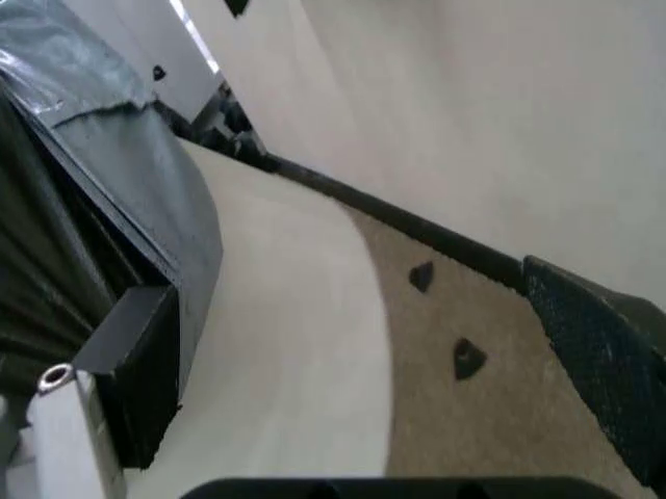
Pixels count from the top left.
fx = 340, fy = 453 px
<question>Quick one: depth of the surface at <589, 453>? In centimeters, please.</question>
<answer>Its depth is about 39.0 cm.</answer>
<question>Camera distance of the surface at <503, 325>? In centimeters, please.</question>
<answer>Looks like 49.3 cm.</answer>
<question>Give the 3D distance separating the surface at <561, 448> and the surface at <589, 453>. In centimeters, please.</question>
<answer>Best guess: 2.7 cm.</answer>
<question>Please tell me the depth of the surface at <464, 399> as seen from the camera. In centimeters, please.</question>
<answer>Somewhere near 47.9 cm.</answer>
